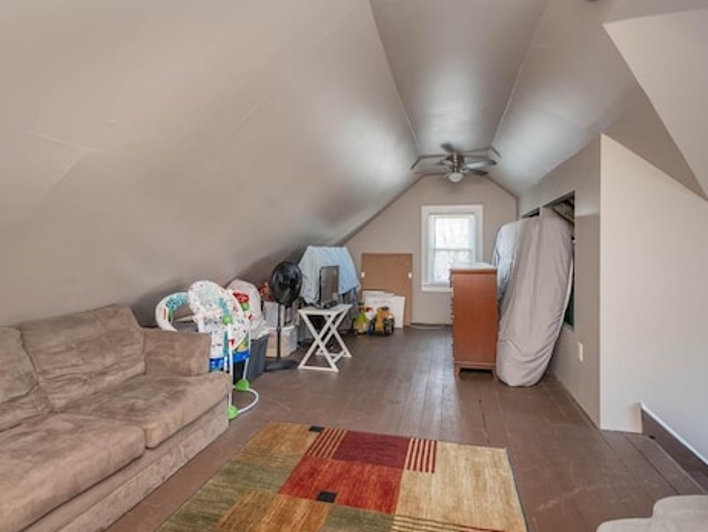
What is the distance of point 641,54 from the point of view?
1.91m

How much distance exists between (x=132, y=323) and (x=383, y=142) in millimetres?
2888

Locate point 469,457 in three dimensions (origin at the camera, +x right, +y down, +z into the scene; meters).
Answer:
(0.71, 1.19, 2.51)

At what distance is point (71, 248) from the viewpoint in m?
2.19

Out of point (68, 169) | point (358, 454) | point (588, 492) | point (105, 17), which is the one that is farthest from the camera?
point (358, 454)

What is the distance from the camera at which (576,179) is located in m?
3.35

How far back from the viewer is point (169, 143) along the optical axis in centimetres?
205

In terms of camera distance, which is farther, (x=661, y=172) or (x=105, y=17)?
(x=661, y=172)

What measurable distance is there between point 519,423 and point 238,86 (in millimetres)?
2984

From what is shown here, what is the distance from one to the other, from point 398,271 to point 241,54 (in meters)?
5.38

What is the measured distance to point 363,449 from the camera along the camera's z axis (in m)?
2.59

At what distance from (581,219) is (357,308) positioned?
4.04 meters

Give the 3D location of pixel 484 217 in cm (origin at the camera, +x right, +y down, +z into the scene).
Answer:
(219, -83, 666)

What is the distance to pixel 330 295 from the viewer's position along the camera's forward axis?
4.93m

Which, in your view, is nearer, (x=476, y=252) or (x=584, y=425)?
(x=584, y=425)

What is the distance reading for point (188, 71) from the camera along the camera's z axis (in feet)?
5.74

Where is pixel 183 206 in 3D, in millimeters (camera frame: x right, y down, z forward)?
(-1177, -409, 2651)

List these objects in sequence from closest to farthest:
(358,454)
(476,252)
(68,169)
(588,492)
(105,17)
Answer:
(105,17) → (68,169) → (588,492) → (358,454) → (476,252)

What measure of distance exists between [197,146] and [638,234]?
294 centimetres

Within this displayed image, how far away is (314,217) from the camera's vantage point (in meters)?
4.68

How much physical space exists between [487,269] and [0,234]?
12.8ft

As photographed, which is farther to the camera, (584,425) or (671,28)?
(584,425)

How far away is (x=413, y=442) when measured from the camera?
8.88ft
